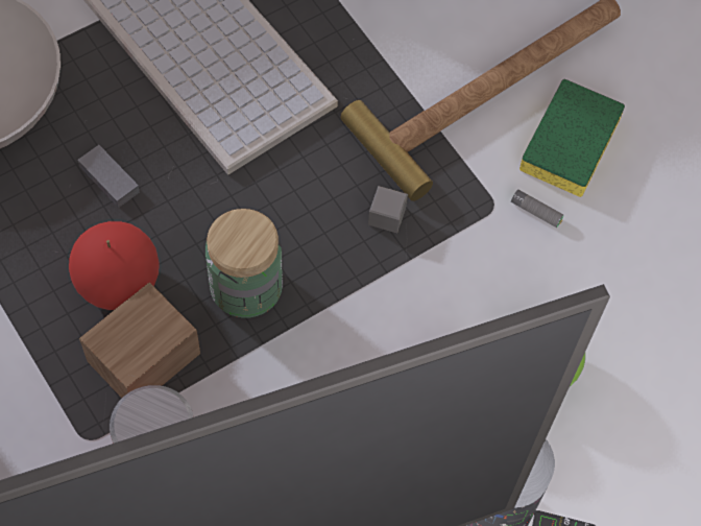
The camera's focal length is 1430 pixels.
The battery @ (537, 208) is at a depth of 1.34 m.
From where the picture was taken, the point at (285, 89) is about 1.38 m away.
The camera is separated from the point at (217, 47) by 1.40 m.
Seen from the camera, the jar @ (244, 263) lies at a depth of 1.21 m.
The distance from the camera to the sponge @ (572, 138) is 1.36 m.
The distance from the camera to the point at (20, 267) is 1.31 m.
